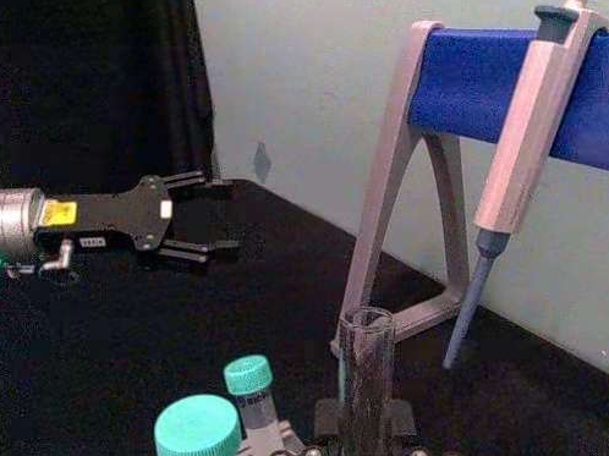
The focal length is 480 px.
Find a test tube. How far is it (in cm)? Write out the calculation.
Location: (366, 328)
Endpoints: (341, 409), (386, 410)
Size in pixels = √((386 − 341)² + (410 − 409)²) = 45 px
True size ≈ 1.3 cm
Depth = focal length × true size / size in pixels = 480 × 1.3 / 45 = 13.9 cm
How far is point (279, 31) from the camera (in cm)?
70.1
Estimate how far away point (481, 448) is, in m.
0.342
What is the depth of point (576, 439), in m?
0.346
